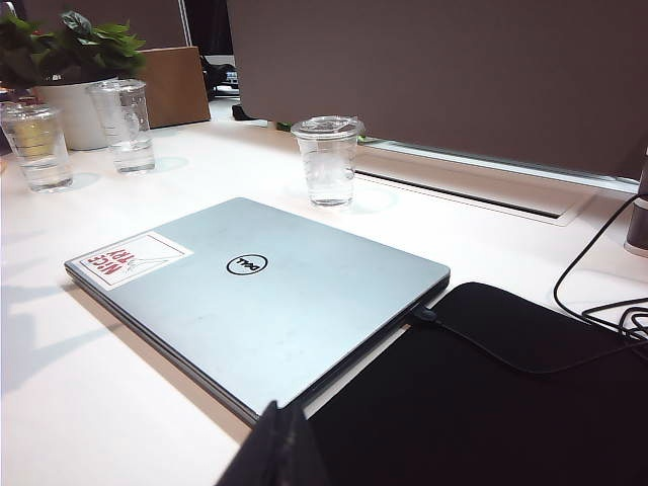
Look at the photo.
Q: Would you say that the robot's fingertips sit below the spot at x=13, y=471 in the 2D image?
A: No.
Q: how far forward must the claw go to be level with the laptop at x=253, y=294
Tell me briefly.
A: 0.258m in the pointing direction.
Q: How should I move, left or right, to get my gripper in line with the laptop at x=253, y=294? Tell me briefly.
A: My answer: left.
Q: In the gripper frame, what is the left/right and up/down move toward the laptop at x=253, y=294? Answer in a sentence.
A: You'd move 0.064m to the left and 0.170m down.
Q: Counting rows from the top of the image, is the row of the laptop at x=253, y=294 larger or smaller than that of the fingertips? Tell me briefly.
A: The row number is smaller for the laptop at x=253, y=294.
